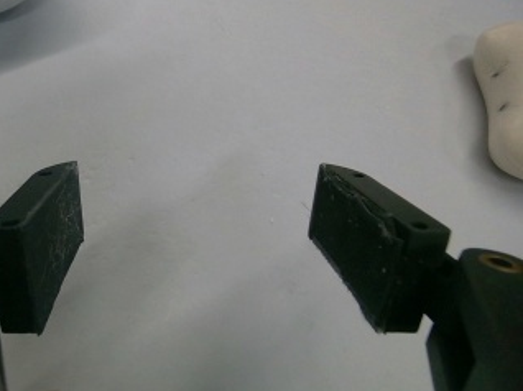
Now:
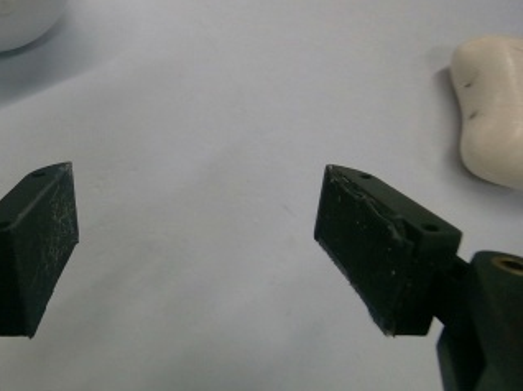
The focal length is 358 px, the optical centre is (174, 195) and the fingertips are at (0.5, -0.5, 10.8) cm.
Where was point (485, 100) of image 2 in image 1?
[517, 91]
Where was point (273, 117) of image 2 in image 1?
[286, 104]
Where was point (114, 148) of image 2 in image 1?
[108, 134]
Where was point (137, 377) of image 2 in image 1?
out of view
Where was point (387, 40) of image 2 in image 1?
[404, 26]
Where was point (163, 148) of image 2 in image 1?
[165, 135]
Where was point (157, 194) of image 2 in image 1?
[158, 188]
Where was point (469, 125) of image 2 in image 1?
[499, 118]
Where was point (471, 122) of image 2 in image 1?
[501, 114]
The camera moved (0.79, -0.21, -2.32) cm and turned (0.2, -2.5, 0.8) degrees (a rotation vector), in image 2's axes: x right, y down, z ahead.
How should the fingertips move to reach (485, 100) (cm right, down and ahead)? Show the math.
In image 1: (517, 91)
Lens distortion: small
Corrected for the turn = (517, 91) rotated by (-0.2, 2.5, -0.8) degrees = (546, 83)
Parallax in x = 546 - 485 = 61 px
Pixels from centre = 546 - 174 = 372 px
Depth = (focal length * move right - pixels from centre * move ahead) / parallax = (358 * 0.79 - 372 * (-2.32)) / 61 = (282.82 - (-863.04)) / 61 = 1145.86 / 61 = 18.8 cm
Right of the camera ~ 16.5 cm
Down from the camera ~ -5.1 cm
Offset = (right, down, depth) - fingertips = (16.5, -5.1, 18.8) - (0.5, -0.5, 10.8) = (16.0, -4.6, 8.0) cm
If I closed now, would that point be between the fingertips? no
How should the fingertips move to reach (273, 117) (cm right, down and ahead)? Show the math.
In image 1: (286, 104)
Lens distortion: small
Corrected for the turn = (286, 104) rotated by (-0.2, 2.5, -0.8) degrees = (302, 102)
Parallax in x = 302 - 273 = 29 px
Pixels from centre = 302 - 174 = 128 px
Depth = (focal length * move right - pixels from centre * move ahead) / parallax = (358 * 0.79 - 128 * (-2.32)) / 29 = (282.82 - (-296.96)) / 29 = 579.78 / 29 = 20.0 cm
Right of the camera = (x - centre x) * depth / focal length = (273 - 174) * 20.0 / 358 = 5.5 cm
Down from the camera = (y - centre y) * depth / focal length = (117 - 195) * 20.0 / 358 = -4.4 cm
Offset = (right, down, depth) - fingertips = (5.5, -4.4, 20.0) - (0.5, -0.5, 10.8) = (5.0, -3.9, 9.2) cm
If I closed now, would that point be between the fingertips? no
